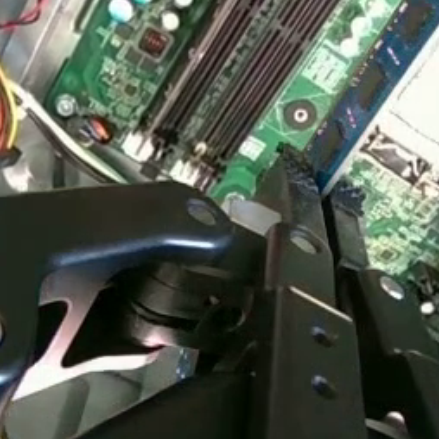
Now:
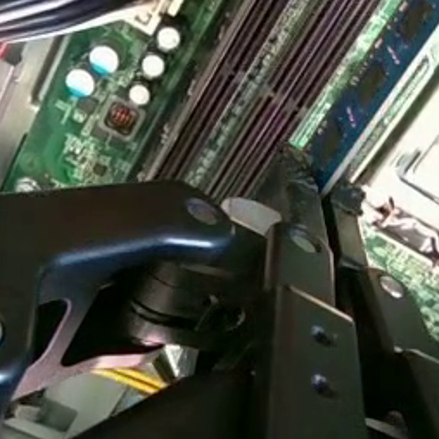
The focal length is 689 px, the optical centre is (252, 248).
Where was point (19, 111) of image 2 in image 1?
[63, 38]
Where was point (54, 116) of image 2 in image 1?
[94, 40]
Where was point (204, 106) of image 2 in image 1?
[222, 37]
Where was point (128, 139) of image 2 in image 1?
[158, 61]
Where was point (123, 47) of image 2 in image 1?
out of view
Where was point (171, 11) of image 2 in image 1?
out of view
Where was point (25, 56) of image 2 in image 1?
out of view
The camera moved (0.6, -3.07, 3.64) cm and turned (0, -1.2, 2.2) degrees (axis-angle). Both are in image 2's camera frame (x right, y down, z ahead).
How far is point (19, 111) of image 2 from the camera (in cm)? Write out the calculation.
In image 1: (63, 38)
Lens distortion: small
Without the rotation = (63, 38) rotated by (0, 1.2, -2.2) degrees = (71, 46)
Shift in y = 46 - 111 = -65 px
Pixels from centre = 46 - 248 = -202 px
Depth = (focal length × move down - pixels from centre × move ahead) / shift = (689 × (-3.07) - (-202) × 3.64) / (-65) = (-2115.23 - (-735.28)) / (-65) = -1379.95 / (-65) = 21.2 cm
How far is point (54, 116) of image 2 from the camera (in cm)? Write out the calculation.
In image 1: (94, 40)
Lens distortion: small
Without the rotation = (94, 40) rotated by (0, 1.2, -2.2) degrees = (101, 47)
Shift in y = 47 - 116 = -69 px
Pixels from centre = 47 - 248 = -201 px
Depth = (focal length × move down - pixels from centre × move ahead) / shift = (689 × (-3.07) - (-201) × 3.64) / (-69) = (-2115.23 - (-731.64)) / (-69) = -1383.59 / (-69) = 20.1 cm
